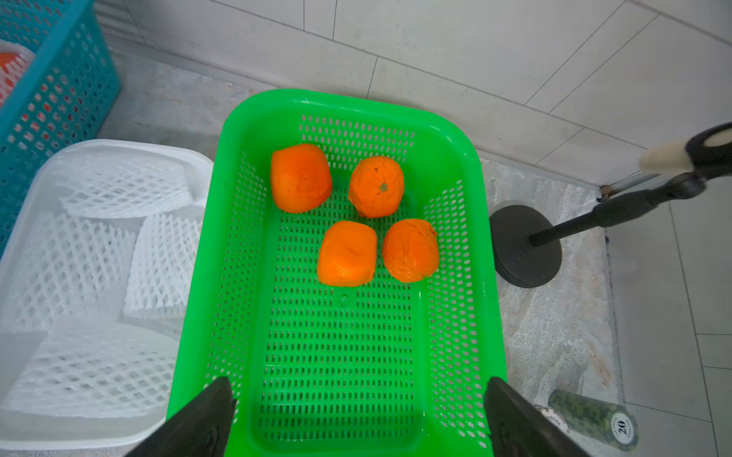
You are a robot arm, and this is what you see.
Of pixel (407, 215) and pixel (397, 238), the camera is closer to pixel (397, 238).
Pixel (364, 406) is at a depth of 286mm.
Comparing pixel (58, 165) with pixel (87, 375), the nearer to the camera is pixel (87, 375).
The distance between the lens and pixel (270, 350) is 285mm.
The estimated distance from pixel (164, 203) to pixel (270, 350) is 187mm.
